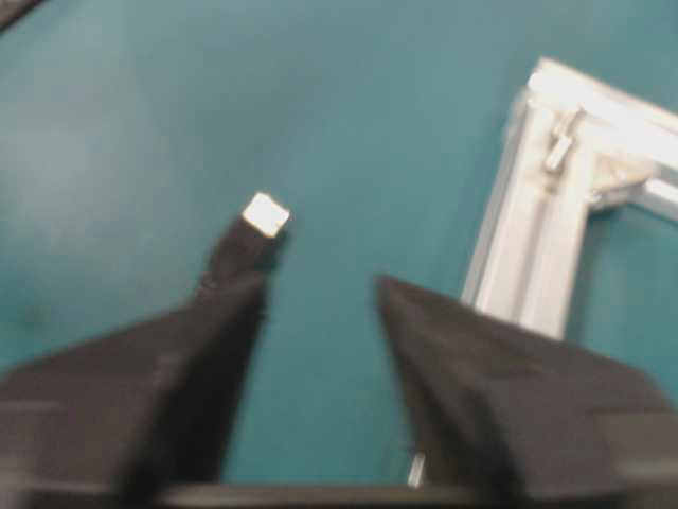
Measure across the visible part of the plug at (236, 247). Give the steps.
Actual size: about 1.6 cm
Endpoints: (222, 237), (263, 266)
Apparent size = sqrt((263 - 222)^2 + (266 - 237)^2) = 50 px
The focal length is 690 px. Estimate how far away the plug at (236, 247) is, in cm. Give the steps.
Distance = focal length * actual size / apparent size = 690 * 1.6 / 50 = 22.1 cm
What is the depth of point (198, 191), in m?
0.240
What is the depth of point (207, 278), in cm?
21.9
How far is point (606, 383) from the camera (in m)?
0.084
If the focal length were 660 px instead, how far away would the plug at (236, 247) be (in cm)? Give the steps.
Distance = focal length * actual size / apparent size = 660 * 1.6 / 50 = 21.1 cm
